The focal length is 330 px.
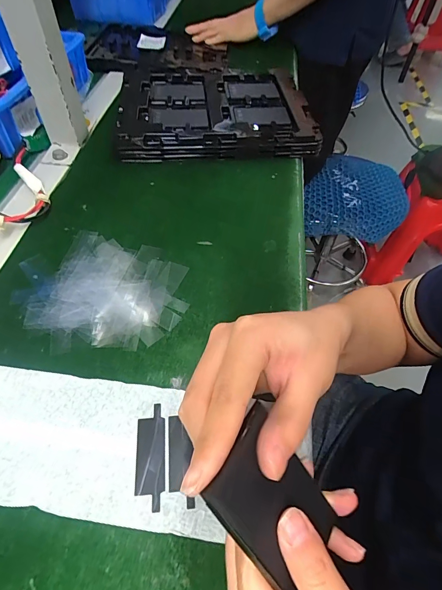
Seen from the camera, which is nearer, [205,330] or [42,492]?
[42,492]

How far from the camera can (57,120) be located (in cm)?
42.1

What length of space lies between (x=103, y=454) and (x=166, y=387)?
6.3 centimetres

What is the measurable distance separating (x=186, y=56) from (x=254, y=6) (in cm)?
14.8

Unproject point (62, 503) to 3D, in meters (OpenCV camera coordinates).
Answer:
(-0.104, 0.136, 0.218)

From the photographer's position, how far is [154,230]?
36.1 cm

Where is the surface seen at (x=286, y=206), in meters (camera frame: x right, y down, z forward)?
(0.078, -0.105, 0.396)

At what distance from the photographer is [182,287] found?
0.323 m

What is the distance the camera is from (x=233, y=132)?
435mm

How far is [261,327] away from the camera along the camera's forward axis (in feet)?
0.561

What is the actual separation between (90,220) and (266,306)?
8.58 inches

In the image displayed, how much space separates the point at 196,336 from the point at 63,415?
11.9cm

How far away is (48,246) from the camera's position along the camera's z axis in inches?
13.76

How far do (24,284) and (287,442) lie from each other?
286 millimetres

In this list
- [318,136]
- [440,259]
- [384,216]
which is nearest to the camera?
[318,136]

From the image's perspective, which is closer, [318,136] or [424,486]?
[424,486]

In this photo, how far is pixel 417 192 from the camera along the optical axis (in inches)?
37.52

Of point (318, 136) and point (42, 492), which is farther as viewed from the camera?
point (318, 136)

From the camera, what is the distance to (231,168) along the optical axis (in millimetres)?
437

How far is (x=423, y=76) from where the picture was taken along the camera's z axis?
2156 millimetres

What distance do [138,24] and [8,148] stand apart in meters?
0.509

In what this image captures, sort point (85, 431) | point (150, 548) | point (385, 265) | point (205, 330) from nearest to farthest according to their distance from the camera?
point (150, 548) < point (85, 431) < point (205, 330) < point (385, 265)

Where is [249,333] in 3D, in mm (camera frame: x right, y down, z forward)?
(14, 19, 168)
